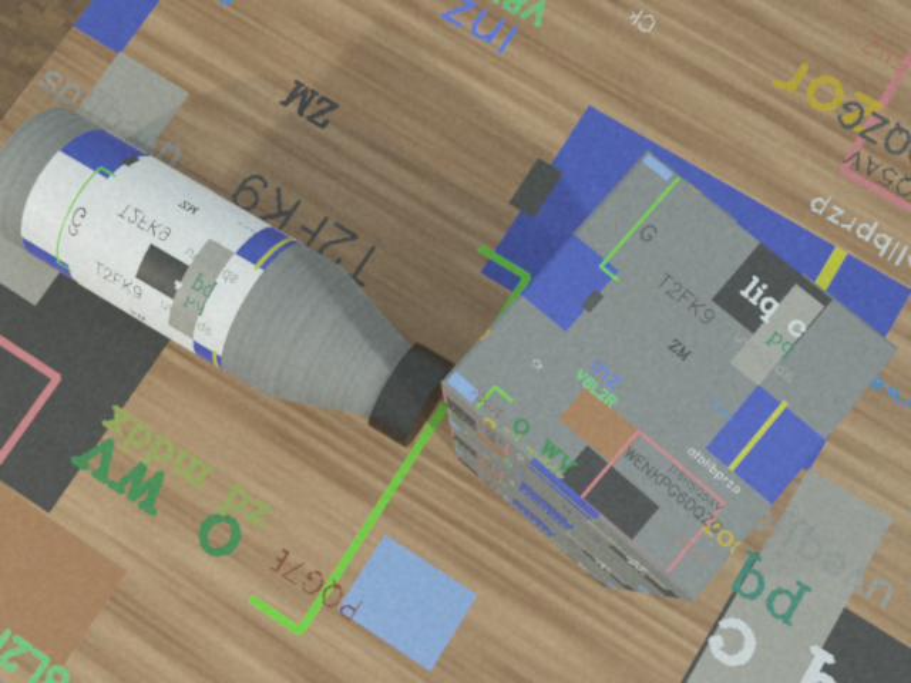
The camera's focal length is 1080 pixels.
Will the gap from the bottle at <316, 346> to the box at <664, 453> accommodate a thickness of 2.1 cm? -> no
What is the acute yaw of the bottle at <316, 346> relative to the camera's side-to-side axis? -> 31°
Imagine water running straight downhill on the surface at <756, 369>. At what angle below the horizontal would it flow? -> 0°
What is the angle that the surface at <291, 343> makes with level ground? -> 27°
